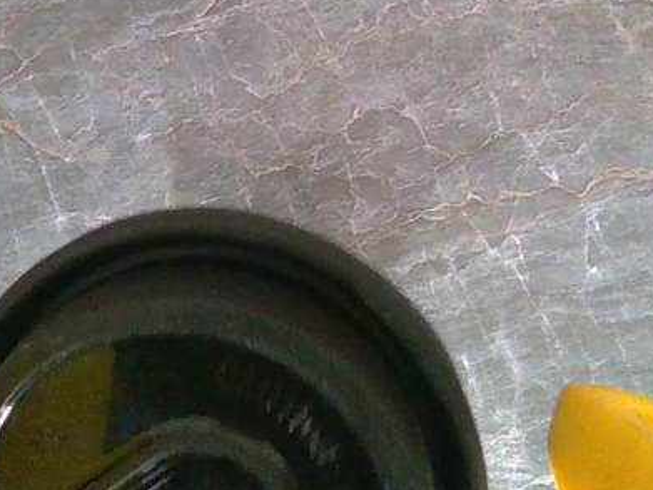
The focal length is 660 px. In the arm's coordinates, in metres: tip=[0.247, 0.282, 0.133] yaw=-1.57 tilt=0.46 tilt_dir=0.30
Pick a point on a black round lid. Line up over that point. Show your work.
Black round lid: at (201, 393)
Going straight down, the gripper lands at: (258, 411)
Offset right in the picture ≈ -0.009 m
Offset up in the picture ≈ 0.002 m
Picture right, in the arm's axes = (cos(yaw), sin(yaw)) = (cos(-1.57), sin(-1.57)) = (0.001, -1.000)
Picture up, in the arm's axes = (-sin(yaw), cos(yaw)) = (1.000, 0.001)
Move = offset right * picture right + offset up * picture up = -0.009 * (0.001, -1.000) + 0.002 * (1.000, 0.001) = (0.002, 0.009) m
Target = tip + move = (0.247, 0.282) + (0.002, 0.009) = (0.249, 0.291) m
Distance to move = sqrt(0.002^2 + 0.009^2) = 0.009 m
Already lined up (within 0.02 m)? 0.009 < 0.02, so yes
